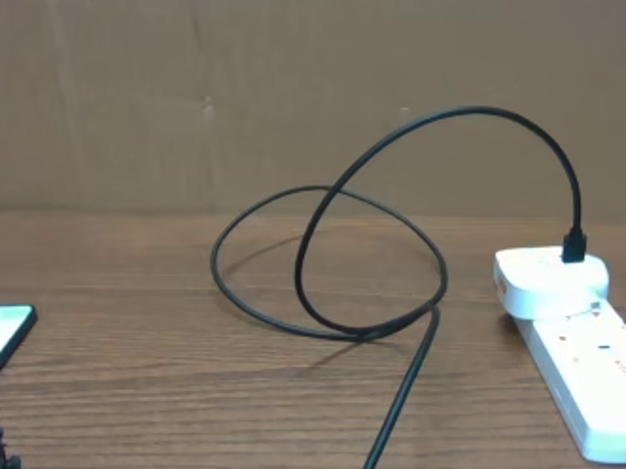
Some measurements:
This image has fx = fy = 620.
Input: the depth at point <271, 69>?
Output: Looks like 587 millimetres.
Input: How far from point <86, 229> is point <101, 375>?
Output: Close to 251 millimetres.
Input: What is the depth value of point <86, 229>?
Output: It's roughly 625 millimetres from the lens.
